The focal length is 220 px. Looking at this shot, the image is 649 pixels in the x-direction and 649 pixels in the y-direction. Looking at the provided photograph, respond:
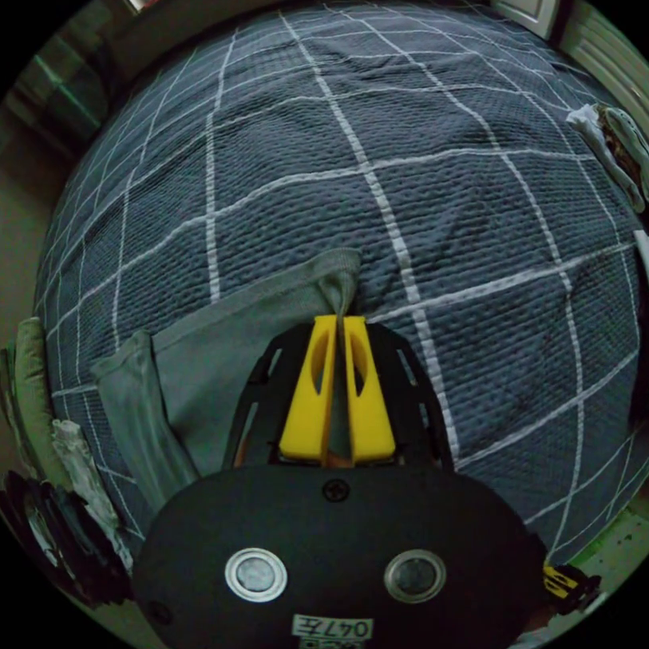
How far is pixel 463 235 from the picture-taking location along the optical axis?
0.21 meters

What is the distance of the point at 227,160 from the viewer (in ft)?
0.86

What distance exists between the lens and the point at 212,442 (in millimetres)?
223

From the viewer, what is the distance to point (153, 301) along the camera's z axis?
0.26 meters

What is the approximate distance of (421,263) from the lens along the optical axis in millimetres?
216

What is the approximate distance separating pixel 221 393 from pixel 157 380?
0.317ft

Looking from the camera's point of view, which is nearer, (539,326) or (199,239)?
(539,326)

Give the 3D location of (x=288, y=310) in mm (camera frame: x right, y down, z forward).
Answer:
(-36, -14, 225)

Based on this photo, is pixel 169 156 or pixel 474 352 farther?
pixel 169 156

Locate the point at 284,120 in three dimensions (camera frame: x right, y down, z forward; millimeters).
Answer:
(-68, -311, 255)

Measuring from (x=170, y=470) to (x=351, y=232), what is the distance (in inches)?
14.79

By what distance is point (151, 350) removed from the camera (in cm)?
24.4

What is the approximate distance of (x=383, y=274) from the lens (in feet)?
0.72

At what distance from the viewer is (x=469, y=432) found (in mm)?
189

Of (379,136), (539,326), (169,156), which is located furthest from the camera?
(169,156)

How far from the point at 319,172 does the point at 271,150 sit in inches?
3.40

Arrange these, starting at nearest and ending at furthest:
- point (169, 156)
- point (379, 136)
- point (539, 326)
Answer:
point (539, 326) < point (379, 136) < point (169, 156)

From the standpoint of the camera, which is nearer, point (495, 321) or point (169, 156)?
point (495, 321)

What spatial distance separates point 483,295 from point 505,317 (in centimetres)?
3.7

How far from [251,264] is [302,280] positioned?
6.7 cm

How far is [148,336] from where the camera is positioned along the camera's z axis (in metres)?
0.25

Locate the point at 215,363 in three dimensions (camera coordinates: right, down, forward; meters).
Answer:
(-0.120, 0.043, 0.229)

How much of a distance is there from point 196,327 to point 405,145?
35.0cm
